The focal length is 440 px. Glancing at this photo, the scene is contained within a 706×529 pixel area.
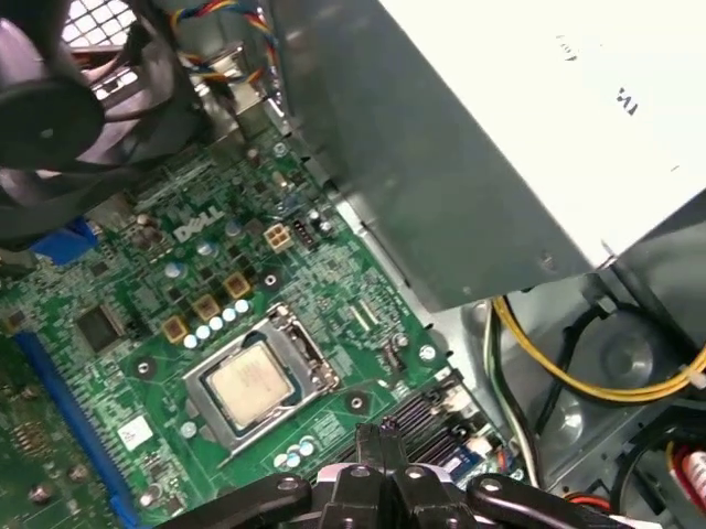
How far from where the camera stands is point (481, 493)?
99 mm

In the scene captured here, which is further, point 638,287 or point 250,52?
point 638,287

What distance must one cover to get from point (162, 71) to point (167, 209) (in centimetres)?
8.7

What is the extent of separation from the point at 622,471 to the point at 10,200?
24.6 centimetres

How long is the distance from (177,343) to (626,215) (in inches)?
7.75

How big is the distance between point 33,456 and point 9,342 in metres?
0.060

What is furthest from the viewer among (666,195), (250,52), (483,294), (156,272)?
(156,272)

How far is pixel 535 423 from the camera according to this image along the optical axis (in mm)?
227

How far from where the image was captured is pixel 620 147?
90mm

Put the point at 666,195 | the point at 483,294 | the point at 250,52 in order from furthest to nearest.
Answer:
the point at 250,52 > the point at 483,294 > the point at 666,195

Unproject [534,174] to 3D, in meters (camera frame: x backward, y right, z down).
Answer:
(-0.088, 0.037, -0.019)

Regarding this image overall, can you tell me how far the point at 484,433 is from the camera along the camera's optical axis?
213 millimetres

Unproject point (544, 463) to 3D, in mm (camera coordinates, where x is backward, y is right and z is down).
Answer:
(-223, 98, 100)

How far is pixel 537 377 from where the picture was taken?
0.231 m

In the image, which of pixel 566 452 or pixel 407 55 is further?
pixel 566 452

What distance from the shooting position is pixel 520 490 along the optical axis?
0.323 feet

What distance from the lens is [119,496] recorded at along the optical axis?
19.2 cm

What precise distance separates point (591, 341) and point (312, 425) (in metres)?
0.156

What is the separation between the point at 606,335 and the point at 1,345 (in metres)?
0.298

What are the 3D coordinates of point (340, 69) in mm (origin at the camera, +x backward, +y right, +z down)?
(-137, -4, -63)

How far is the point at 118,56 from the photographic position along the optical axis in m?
0.134

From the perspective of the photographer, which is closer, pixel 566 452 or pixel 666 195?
pixel 666 195

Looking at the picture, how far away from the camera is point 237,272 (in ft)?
0.707
